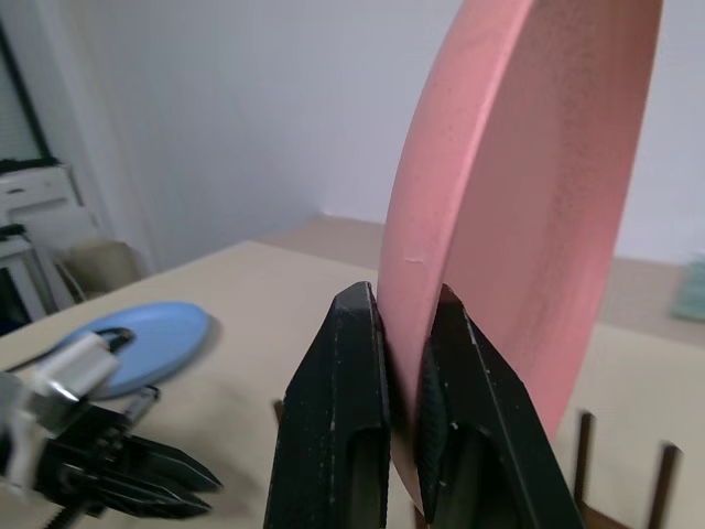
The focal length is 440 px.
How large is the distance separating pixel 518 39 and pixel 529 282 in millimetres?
131

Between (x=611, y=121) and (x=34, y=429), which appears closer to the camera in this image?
(x=611, y=121)

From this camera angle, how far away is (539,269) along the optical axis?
17.8 cm

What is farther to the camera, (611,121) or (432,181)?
(611,121)

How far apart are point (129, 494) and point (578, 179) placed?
294 mm

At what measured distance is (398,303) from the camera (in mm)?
68

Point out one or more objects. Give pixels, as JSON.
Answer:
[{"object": "pink plate", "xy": [529, 198]}]

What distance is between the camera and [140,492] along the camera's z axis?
0.26m

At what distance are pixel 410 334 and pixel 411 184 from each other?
2.3 cm

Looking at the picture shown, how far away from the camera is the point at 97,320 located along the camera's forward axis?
618 mm

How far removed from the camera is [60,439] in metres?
0.26

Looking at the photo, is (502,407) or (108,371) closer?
(502,407)

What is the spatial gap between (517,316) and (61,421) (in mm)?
267

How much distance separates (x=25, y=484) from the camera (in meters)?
0.25

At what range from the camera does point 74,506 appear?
0.25 metres

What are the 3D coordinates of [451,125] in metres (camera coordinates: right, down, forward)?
(0.015, -0.020, 0.064)

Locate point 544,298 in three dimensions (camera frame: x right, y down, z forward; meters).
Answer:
(0.085, 0.014, 0.185)

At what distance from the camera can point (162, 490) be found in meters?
0.26
